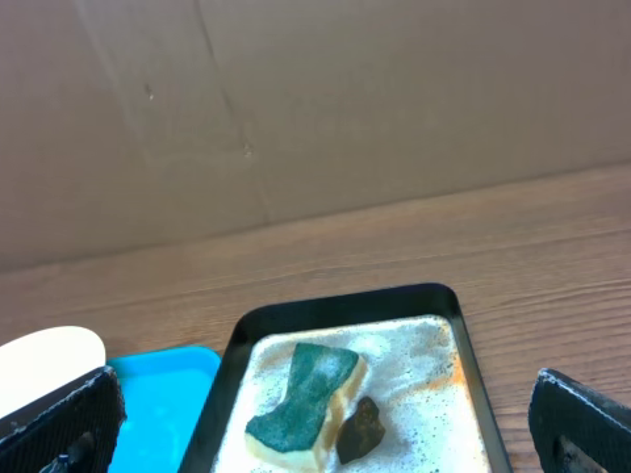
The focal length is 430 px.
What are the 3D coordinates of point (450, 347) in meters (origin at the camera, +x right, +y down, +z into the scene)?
(0.105, 0.086, 0.328)

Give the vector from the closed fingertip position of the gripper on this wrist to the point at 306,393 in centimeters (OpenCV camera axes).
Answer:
(-0.7, 7.2, 19.6)

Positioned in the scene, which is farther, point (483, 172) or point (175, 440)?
point (483, 172)

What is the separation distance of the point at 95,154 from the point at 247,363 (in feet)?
1.47

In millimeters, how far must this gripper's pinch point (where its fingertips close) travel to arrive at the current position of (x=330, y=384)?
214

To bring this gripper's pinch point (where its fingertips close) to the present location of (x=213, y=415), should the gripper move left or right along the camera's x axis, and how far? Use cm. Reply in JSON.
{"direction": "left", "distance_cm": 7.5}

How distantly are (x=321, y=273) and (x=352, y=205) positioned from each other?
0.552 feet

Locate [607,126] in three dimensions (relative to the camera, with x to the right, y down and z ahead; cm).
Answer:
(37.9, -14.2, 53.9)

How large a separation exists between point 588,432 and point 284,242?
1.749 ft

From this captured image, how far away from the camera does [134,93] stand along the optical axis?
1.903ft

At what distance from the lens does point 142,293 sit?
1.843ft

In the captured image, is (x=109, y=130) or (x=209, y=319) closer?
(x=209, y=319)

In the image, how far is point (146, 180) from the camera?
64.5 cm

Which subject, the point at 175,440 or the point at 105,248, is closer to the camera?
the point at 175,440

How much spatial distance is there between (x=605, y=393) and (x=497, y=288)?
0.13 meters

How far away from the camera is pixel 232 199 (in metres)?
0.65

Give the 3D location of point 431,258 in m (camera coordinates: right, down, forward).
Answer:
(0.129, 0.024, 0.468)

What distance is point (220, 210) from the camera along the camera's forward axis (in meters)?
0.66

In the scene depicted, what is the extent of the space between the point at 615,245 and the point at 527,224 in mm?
93

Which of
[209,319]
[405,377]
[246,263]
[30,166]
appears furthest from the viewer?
[30,166]

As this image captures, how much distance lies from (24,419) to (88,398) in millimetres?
15

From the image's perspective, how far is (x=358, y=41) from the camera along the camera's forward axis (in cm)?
52.0

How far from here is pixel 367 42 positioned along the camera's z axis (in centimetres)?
52.0

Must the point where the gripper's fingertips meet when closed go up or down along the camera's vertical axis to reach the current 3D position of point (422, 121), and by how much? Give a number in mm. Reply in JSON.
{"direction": "up", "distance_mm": 187}

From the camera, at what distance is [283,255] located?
22.10 inches

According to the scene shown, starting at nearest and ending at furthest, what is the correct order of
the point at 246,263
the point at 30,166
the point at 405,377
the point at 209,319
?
1. the point at 405,377
2. the point at 209,319
3. the point at 246,263
4. the point at 30,166

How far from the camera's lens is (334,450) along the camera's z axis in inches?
10.52
